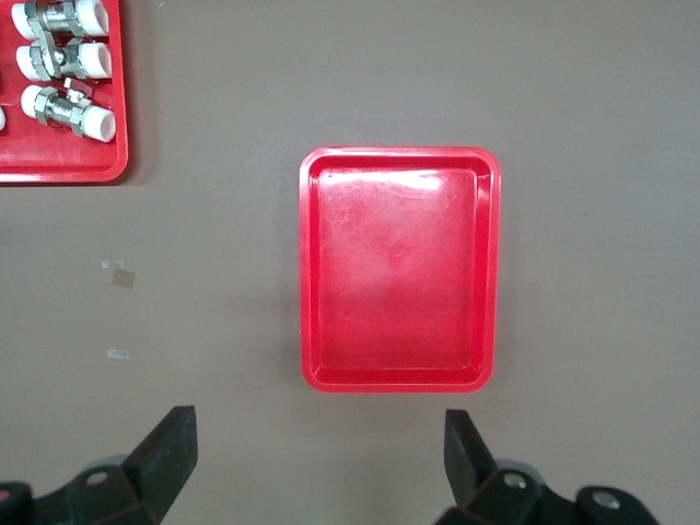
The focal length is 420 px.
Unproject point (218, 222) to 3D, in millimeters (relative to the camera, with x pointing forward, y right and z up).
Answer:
(587, -187, 58)

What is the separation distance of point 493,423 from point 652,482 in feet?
0.84

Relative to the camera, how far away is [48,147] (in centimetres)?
57.2

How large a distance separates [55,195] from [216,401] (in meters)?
0.37

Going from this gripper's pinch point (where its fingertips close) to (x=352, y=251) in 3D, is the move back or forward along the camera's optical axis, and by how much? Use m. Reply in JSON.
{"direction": "forward", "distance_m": 0.425}

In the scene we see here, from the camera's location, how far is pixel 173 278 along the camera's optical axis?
0.60 meters

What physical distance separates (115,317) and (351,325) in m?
0.34

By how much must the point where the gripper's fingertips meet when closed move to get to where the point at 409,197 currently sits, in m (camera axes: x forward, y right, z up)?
(0.417, 0.089, 0.151)

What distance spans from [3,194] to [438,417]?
2.264 ft

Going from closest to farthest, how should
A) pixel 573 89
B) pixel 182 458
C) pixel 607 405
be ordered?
pixel 182 458 < pixel 573 89 < pixel 607 405

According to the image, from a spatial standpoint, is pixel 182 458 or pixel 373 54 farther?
pixel 373 54

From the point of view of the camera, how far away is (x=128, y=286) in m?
0.60

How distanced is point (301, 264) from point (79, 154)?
34.0 cm

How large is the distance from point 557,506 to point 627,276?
59.7 cm

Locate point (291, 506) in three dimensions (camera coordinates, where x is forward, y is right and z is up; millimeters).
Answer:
(633, -92, -366)

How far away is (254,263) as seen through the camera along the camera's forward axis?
1.946 ft

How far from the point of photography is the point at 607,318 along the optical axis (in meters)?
0.60

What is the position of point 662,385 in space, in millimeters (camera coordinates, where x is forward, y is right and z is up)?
(610, 450, -176)

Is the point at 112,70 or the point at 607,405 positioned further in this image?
the point at 607,405

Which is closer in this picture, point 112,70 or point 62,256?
point 112,70

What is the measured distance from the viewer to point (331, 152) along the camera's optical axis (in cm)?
54.6

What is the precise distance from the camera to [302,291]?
1.862 ft

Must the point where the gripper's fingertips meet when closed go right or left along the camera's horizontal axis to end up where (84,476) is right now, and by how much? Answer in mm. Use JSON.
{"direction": "left", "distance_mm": 56}

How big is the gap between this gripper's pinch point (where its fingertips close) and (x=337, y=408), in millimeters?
477

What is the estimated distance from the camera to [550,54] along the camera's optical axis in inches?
22.01

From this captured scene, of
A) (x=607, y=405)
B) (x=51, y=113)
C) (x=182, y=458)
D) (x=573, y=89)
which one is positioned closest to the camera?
(x=182, y=458)

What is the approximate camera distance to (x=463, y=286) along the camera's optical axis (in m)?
0.59
